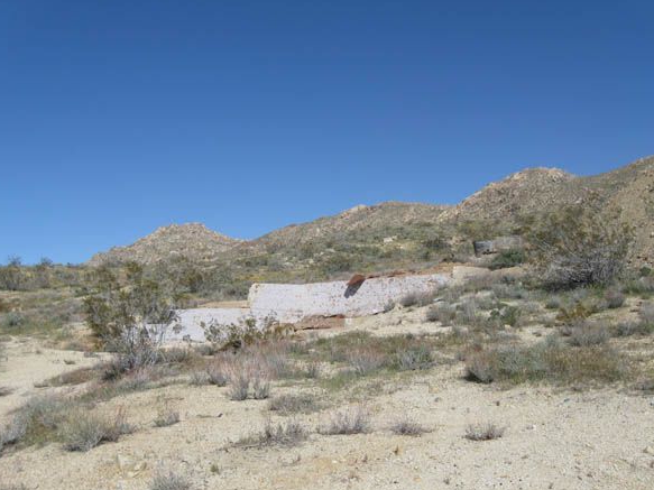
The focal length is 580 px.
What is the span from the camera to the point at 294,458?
6028 millimetres

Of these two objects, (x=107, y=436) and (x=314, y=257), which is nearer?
(x=107, y=436)

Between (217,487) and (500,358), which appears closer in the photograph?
(217,487)

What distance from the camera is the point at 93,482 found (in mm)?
5843

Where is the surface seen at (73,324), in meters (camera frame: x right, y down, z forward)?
(-9.58, 3.01, 21.78)

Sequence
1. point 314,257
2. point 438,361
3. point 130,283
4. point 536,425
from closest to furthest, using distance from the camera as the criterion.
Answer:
point 536,425 < point 438,361 < point 130,283 < point 314,257

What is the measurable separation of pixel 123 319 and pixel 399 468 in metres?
8.88

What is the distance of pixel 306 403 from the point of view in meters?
8.24

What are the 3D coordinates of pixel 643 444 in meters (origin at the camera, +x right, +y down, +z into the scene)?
(3.01, 1.90, 5.48)

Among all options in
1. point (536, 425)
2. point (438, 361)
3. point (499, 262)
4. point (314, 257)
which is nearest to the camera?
point (536, 425)

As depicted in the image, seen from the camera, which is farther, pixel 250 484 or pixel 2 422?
pixel 2 422

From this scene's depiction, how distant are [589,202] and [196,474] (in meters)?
21.6

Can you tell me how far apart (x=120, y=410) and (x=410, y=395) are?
419cm

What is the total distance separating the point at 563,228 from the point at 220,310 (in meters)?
11.2

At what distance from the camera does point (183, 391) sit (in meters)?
9.94

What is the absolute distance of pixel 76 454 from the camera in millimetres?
6900

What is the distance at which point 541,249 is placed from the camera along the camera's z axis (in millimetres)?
18100

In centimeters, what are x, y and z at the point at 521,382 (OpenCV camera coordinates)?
(285, 203, 847)

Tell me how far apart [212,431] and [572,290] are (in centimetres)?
1249

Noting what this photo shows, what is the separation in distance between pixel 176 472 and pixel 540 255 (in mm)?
14795

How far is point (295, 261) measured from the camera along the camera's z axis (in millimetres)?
37872

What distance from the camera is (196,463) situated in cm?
614

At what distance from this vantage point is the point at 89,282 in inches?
564
